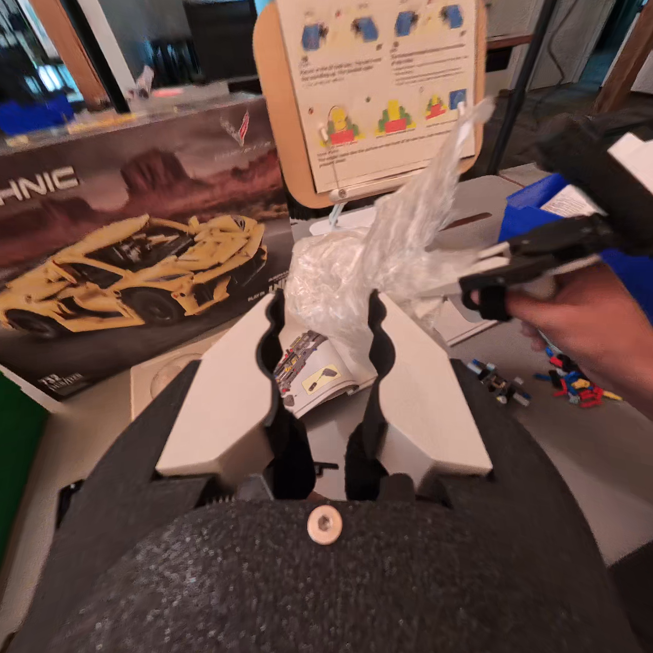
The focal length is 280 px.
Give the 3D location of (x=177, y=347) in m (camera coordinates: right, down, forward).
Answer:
(-0.224, 0.032, 0.429)

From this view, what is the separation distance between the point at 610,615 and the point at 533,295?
0.853ft

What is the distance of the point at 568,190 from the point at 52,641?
2.314 feet

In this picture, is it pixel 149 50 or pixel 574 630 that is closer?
pixel 574 630

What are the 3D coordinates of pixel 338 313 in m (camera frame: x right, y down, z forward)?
(0.010, -0.011, 0.238)

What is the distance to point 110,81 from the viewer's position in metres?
1.03

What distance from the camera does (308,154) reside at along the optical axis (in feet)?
1.35

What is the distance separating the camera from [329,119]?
15.83 inches

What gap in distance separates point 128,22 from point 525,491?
4.01 metres

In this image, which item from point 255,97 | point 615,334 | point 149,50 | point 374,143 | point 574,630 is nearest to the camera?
point 574,630

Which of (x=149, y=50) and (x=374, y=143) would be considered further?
(x=149, y=50)

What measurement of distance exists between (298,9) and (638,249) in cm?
44.9

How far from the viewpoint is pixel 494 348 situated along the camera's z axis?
0.38 m

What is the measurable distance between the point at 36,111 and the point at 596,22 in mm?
6147

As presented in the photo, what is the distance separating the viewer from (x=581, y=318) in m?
0.22

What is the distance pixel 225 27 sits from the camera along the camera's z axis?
5.883ft

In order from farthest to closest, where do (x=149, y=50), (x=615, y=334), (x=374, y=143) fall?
1. (x=149, y=50)
2. (x=374, y=143)
3. (x=615, y=334)

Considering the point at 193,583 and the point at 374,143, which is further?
the point at 374,143

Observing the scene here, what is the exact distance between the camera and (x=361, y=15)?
0.37 m

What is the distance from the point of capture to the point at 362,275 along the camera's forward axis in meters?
0.23

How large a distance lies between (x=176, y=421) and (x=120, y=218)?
32.5 cm

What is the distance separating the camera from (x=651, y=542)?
231mm

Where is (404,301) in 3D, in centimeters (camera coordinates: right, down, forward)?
(6.8, -2.2, 24.3)
